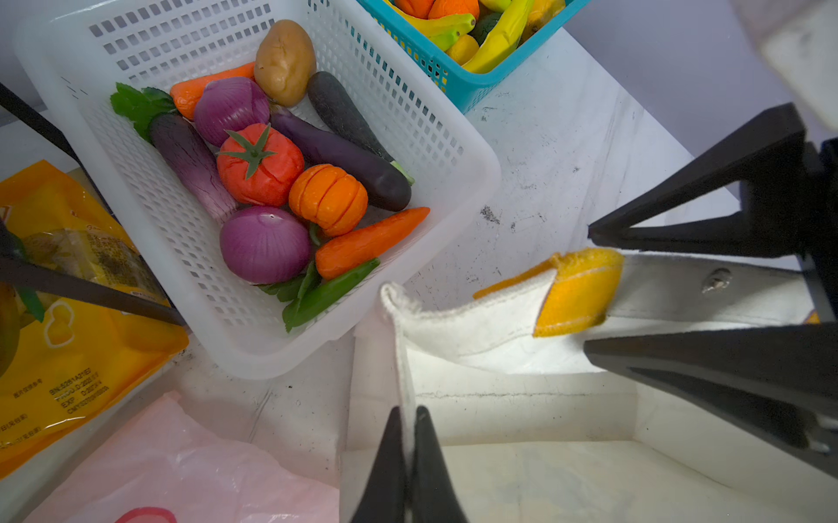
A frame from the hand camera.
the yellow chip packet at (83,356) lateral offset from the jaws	Left 9 inches
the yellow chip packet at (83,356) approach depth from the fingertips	4 inches
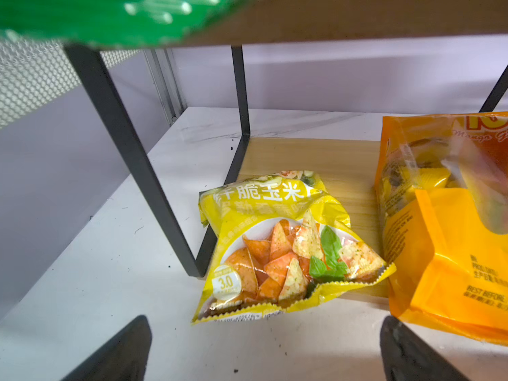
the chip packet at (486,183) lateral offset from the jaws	Right 6 inches
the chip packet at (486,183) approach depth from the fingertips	3 inches
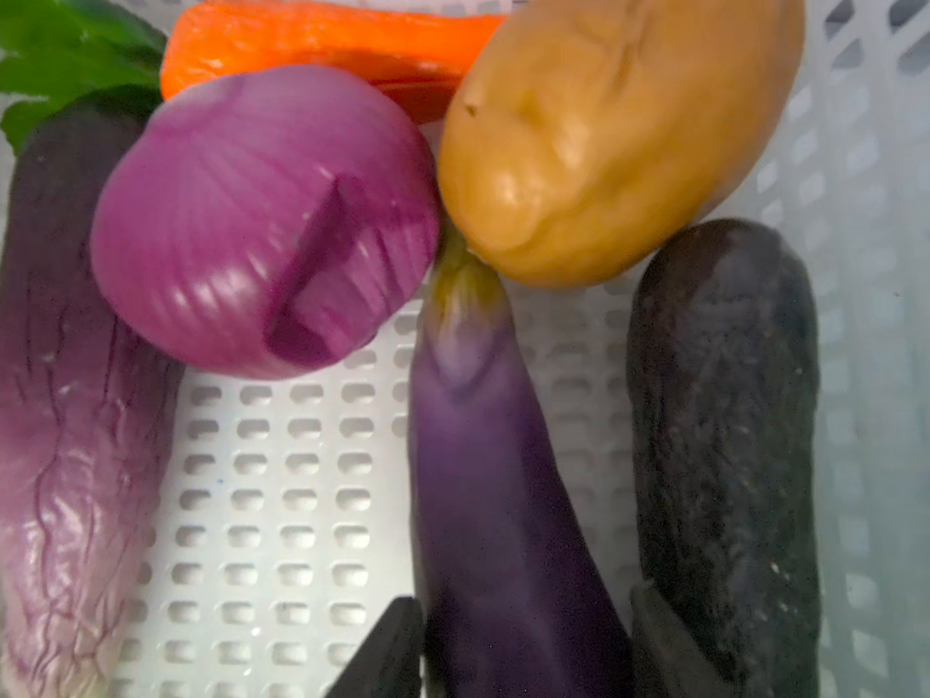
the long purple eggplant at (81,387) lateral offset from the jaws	Left 4 inches
